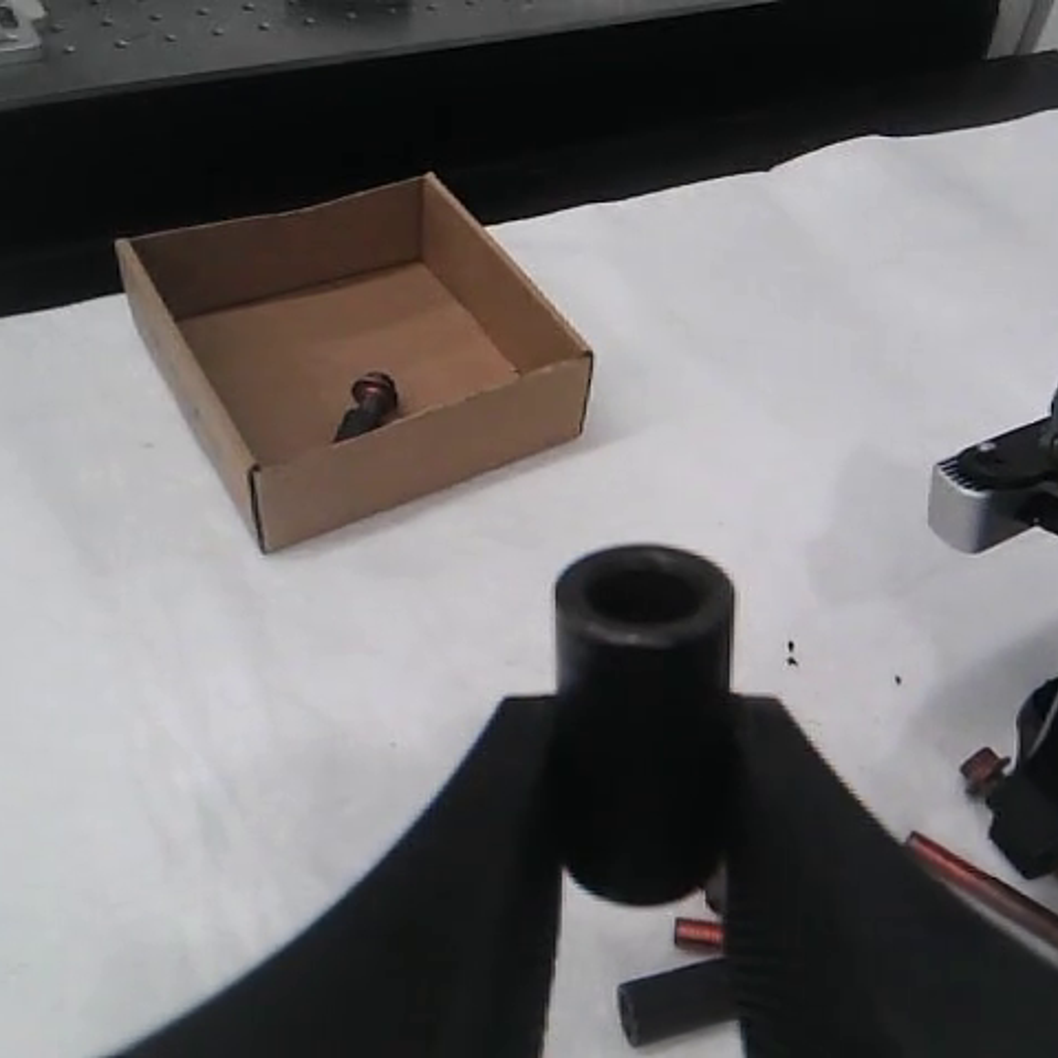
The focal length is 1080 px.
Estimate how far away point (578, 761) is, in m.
0.104
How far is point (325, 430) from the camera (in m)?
0.472
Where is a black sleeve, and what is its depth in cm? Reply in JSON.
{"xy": [646, 649], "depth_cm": 9.6}
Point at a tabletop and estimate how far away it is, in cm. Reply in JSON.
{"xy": [188, 728], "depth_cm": 37.2}
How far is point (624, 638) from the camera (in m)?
0.097
